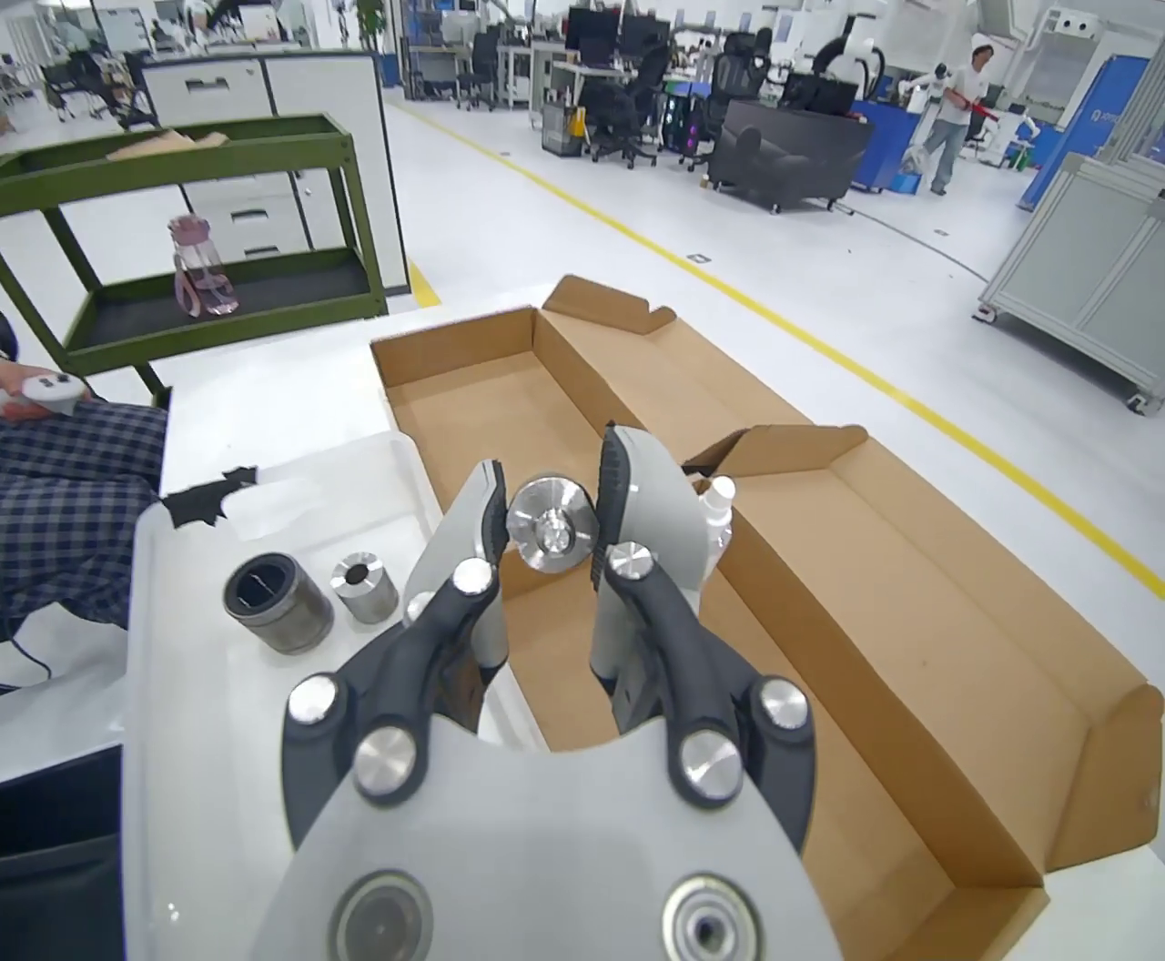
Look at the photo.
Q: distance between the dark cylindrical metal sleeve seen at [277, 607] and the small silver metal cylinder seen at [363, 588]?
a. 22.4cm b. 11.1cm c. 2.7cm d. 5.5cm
d. 5.5cm
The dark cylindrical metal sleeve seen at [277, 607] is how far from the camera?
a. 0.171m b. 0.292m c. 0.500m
b. 0.292m
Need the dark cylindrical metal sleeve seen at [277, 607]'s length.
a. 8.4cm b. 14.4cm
a. 8.4cm
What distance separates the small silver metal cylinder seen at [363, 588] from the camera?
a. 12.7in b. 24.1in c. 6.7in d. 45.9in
a. 12.7in
